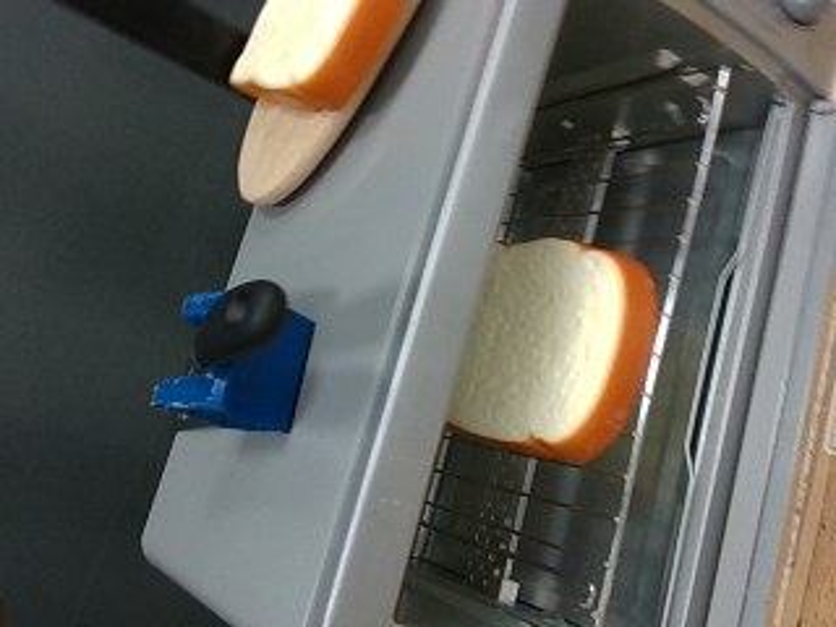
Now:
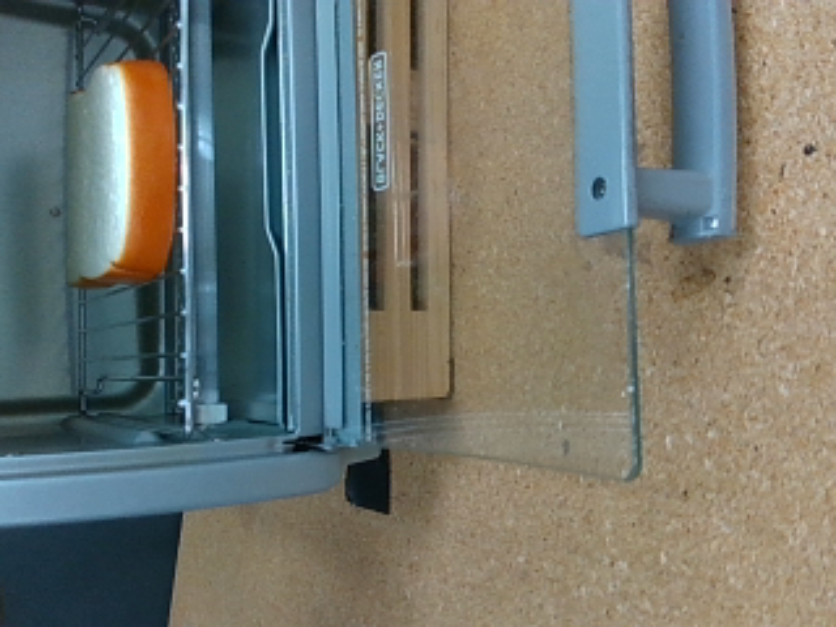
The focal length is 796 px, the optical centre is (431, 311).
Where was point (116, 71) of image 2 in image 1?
[601, 260]
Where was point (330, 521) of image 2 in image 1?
out of view
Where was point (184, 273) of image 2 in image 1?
[626, 479]
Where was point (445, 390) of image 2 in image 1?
out of view
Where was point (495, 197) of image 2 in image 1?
out of view
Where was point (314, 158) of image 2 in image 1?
[748, 391]
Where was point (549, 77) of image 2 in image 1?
out of view
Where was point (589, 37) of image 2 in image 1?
out of view
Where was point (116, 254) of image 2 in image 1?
[551, 434]
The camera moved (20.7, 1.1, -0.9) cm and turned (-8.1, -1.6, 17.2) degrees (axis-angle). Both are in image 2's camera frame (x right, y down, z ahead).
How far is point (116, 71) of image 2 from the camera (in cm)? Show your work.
Match in image 1: (601, 260)
Lens distortion: small
Without the rotation = (601, 260) rotated by (8.1, 1.6, -17.2) degrees = (588, 93)
Disparity in x = 588 - 116 = 472 px
Pixels from centre = 588 - 431 = 157 px
Depth = (focal length * move right - pixels from centre * move ahead) / disparity = (796 * 20.7 - 157 * (-0.9)) / 472 = (16477.2 - (-141.3)) / 472 = 16618.5 / 472 = 35.2 cm
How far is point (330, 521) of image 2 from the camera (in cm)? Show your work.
Match in image 1: out of view, so can't triangulate
Depth ~ 51.9 cm
